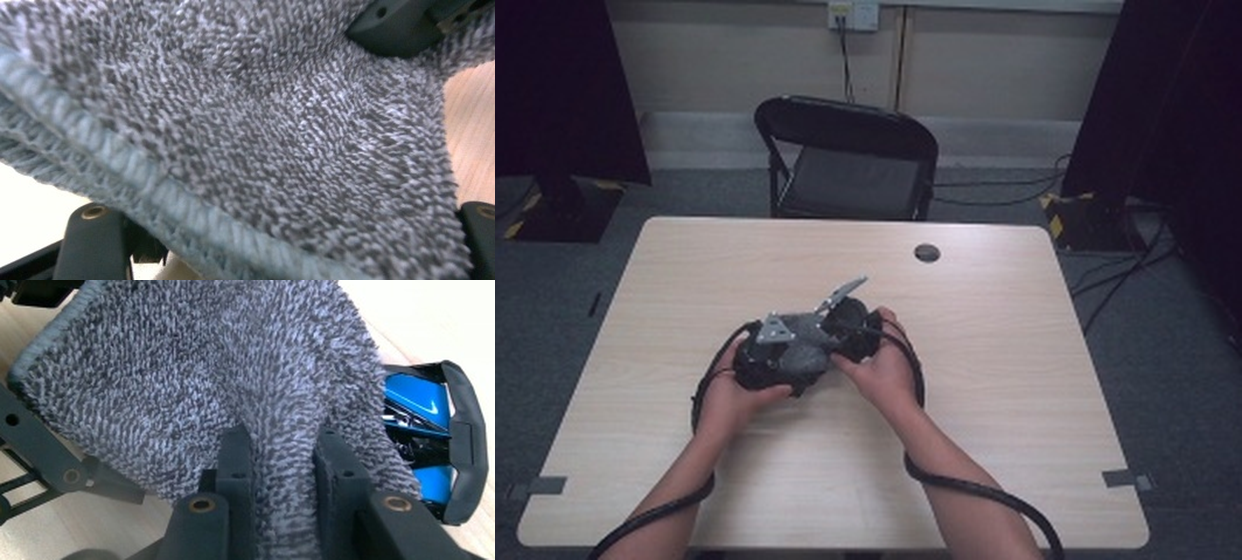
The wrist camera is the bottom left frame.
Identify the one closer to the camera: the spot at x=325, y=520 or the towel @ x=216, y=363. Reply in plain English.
The spot at x=325, y=520 is nearer the lens.
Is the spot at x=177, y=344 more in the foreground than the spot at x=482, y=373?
yes
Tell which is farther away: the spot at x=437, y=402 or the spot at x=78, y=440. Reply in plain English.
The spot at x=437, y=402, I'd say.
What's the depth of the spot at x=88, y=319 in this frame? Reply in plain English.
I'd estimate 9.4 cm.
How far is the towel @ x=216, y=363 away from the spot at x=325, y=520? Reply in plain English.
Somewhere around 5.7 cm.
